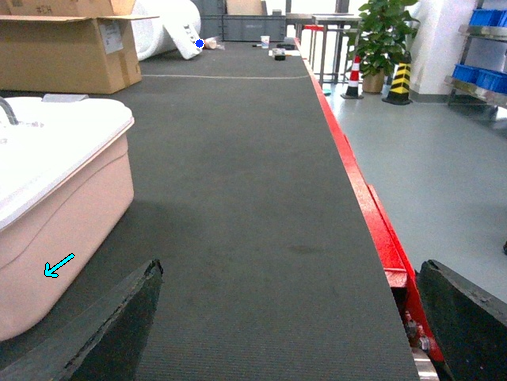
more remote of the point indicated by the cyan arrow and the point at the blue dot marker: point at the blue dot marker
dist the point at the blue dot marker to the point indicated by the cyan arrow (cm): 204
